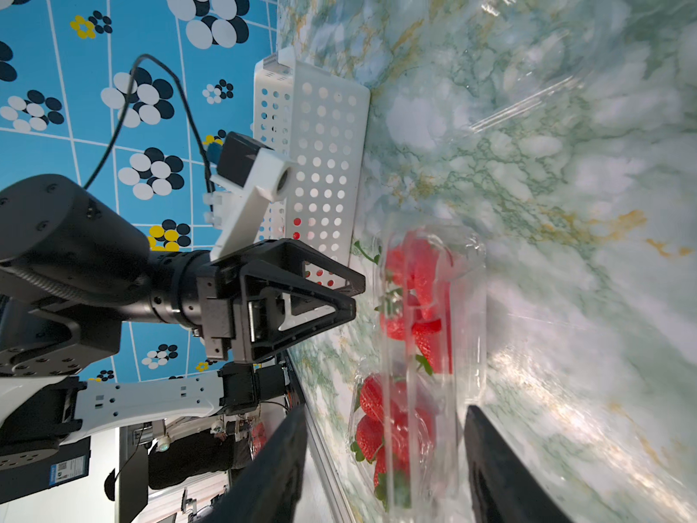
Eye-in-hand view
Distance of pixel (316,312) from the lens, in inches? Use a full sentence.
Looking through the camera, pixel (316,312) is about 9.0 in away.

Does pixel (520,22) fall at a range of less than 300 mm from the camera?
Yes.

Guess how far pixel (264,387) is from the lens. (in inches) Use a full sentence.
Relative to the camera, pixel (264,387) sits at a depth of 23.8 in.

